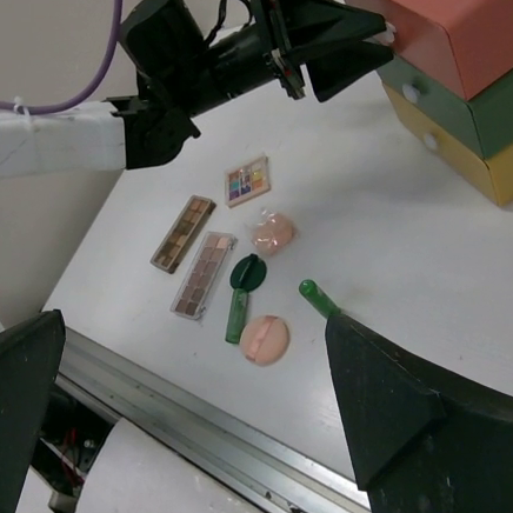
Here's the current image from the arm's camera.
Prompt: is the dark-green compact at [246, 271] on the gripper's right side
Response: yes

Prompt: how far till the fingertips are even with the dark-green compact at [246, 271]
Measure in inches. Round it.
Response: Something like 12 in.

